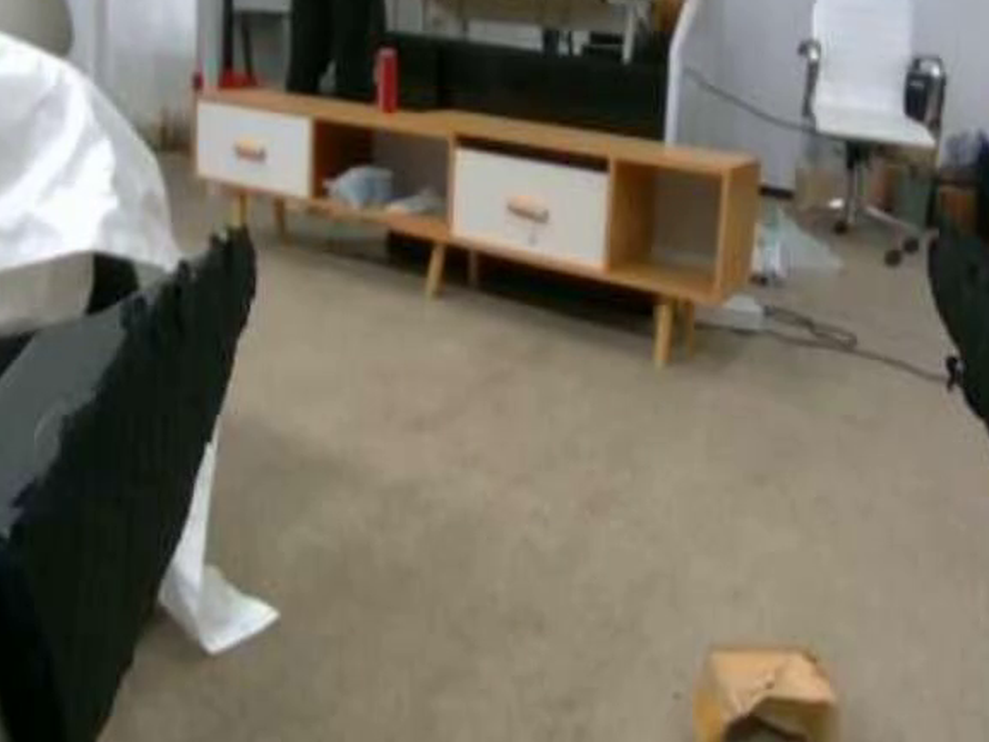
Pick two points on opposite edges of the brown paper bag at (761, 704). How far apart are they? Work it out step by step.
Physical size ≈ 15.8 cm
Edges: (691, 704), (837, 704)
Size in pixels = 837 - 691 = 146 px
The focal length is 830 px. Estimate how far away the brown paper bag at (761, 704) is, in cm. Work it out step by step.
Distance = focal length * physical size / size in pixels = 830 * 15.8 / 146 = 89.8 cm
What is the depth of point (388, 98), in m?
2.431
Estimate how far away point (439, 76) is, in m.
2.480
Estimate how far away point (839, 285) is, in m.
2.921
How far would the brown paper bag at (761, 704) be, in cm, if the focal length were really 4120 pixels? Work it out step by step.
Distance = focal length * physical size / size in pixels = 4120 * 15.8 / 146 = 445.9 cm
